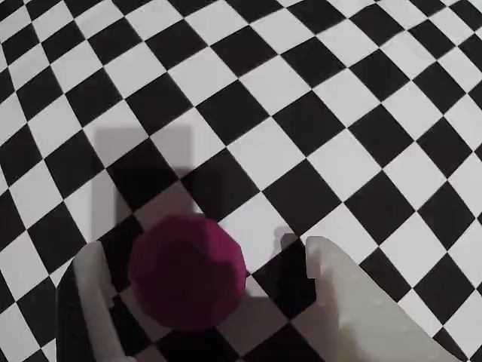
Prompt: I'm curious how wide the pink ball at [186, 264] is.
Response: 3.2 centimetres

